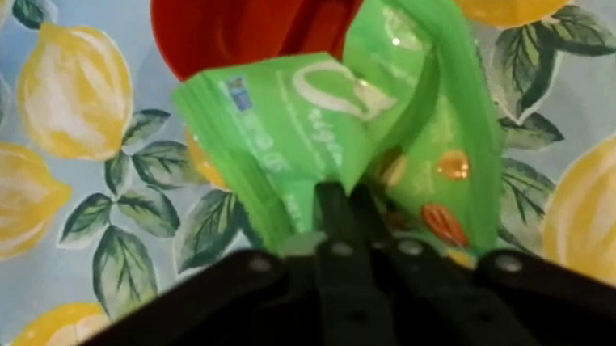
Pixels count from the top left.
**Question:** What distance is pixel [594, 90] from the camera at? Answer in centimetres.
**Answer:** Around 27.8 cm.

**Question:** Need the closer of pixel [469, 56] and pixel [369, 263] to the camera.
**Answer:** Pixel [369, 263].

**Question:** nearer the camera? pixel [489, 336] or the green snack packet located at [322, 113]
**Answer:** Pixel [489, 336].

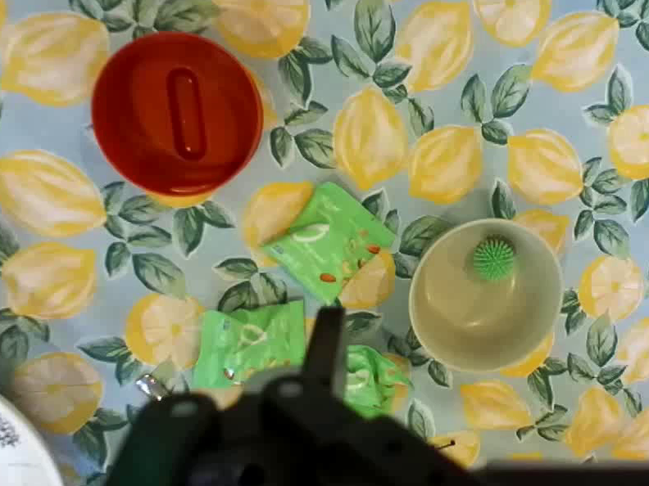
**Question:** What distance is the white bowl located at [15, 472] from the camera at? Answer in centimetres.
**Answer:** Around 56.9 cm.

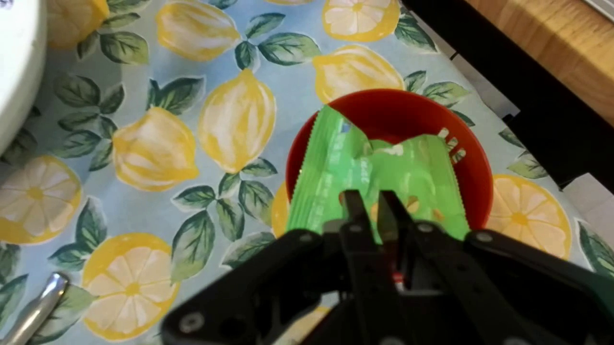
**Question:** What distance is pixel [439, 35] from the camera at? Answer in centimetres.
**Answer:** Around 35.1 cm.

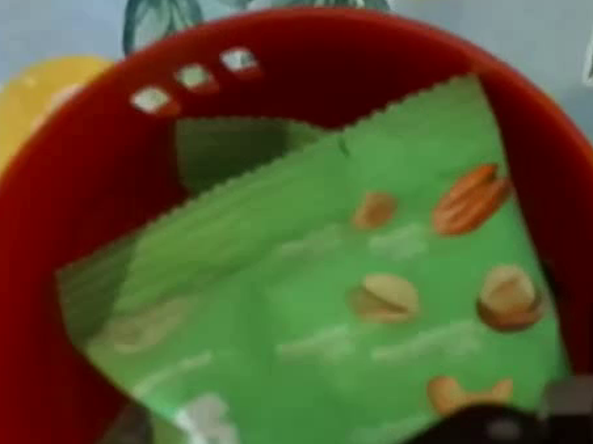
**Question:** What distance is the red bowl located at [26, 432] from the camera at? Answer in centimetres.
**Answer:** Around 17.4 cm.

